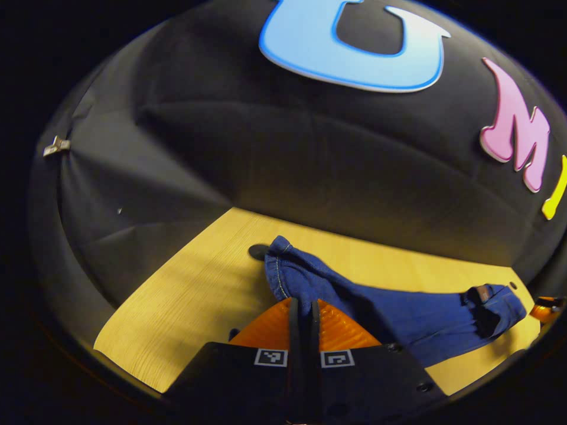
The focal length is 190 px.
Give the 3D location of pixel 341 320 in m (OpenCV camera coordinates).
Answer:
(0.036, 0.082, 0.102)

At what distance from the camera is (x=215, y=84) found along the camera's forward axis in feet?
0.717

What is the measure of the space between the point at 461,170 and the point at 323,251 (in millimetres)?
343

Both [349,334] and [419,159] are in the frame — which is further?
[419,159]

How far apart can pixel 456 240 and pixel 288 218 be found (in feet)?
1.453

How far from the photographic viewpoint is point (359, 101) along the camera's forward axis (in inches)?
7.77

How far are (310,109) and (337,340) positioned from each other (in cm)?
28.9

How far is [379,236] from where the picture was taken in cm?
40.3

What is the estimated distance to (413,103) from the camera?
17.2cm

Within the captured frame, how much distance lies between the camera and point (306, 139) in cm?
26.6

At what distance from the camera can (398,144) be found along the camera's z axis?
226mm

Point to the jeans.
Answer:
(402, 316)

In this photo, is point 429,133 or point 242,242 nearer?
point 429,133

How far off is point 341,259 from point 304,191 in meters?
0.185

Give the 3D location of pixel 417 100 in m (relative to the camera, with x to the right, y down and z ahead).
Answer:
(0.176, -0.180, 0.166)

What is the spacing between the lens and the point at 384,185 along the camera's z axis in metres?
0.287

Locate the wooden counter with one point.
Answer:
(189, 301)

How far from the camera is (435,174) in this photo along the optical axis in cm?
23.7

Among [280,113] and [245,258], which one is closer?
[280,113]
